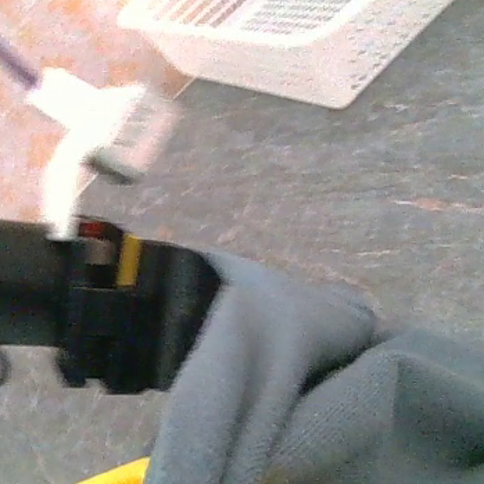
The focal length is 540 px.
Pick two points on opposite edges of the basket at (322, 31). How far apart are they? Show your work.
True size ~ 31.1 cm
Opposite edges: (131, 29), (422, 29)
Apparent size = 422 - 131 = 291 px
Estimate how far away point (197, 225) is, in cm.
51.4
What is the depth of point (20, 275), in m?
0.21
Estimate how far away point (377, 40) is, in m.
0.47
